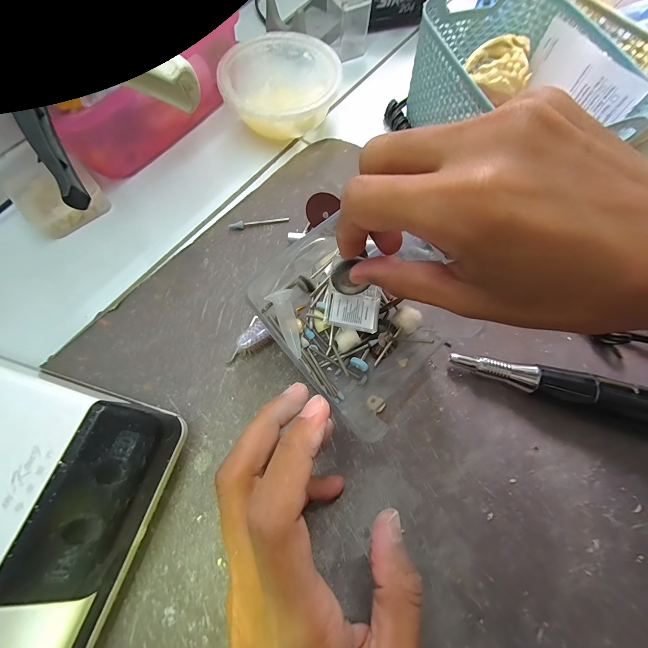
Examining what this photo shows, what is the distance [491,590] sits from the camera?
6.65 inches

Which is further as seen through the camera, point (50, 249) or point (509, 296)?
point (50, 249)

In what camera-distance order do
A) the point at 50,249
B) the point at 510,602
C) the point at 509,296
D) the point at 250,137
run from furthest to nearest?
the point at 250,137 > the point at 50,249 > the point at 510,602 > the point at 509,296

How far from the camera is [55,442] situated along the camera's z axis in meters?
0.127

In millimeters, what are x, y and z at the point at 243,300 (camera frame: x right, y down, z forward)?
(-59, -18, 226)

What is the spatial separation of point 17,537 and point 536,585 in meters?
0.250

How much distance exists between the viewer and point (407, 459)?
0.192 metres

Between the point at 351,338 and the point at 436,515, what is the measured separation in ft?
0.382

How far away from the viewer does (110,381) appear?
0.202 m

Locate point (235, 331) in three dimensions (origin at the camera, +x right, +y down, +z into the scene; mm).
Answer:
(-63, 5, 218)

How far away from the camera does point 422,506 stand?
7.22 inches

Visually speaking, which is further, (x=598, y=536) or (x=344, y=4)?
(x=344, y=4)

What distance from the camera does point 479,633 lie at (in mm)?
162

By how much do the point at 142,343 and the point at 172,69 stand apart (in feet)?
0.542

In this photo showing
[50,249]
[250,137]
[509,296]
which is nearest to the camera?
[509,296]

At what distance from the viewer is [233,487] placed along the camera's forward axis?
120 mm

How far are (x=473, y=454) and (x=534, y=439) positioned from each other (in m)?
0.043

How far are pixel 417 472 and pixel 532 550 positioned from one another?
7.5cm

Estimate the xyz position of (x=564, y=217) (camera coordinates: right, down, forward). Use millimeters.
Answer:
(71, -31, 90)

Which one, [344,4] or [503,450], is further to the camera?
[344,4]

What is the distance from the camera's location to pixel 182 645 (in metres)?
0.157

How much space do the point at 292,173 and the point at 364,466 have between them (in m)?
0.242

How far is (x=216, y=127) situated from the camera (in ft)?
0.916
